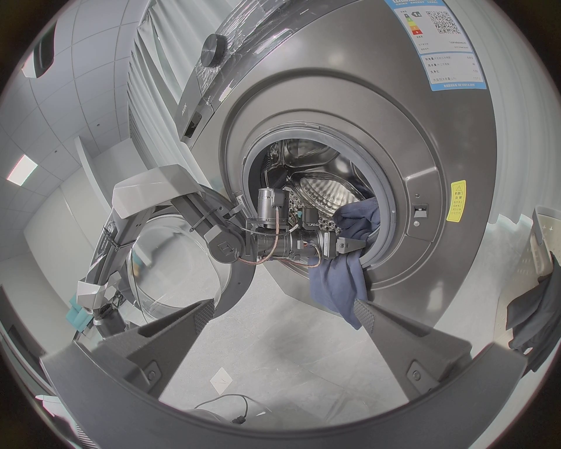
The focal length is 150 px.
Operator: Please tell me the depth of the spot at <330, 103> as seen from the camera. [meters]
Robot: 0.146 m
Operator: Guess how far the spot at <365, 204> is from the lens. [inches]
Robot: 15.4 in
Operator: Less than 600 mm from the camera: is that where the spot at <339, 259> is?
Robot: yes
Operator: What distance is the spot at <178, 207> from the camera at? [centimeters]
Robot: 20.8 cm
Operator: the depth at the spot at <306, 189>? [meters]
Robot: 0.623 m
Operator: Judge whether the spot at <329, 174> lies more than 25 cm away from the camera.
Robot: yes
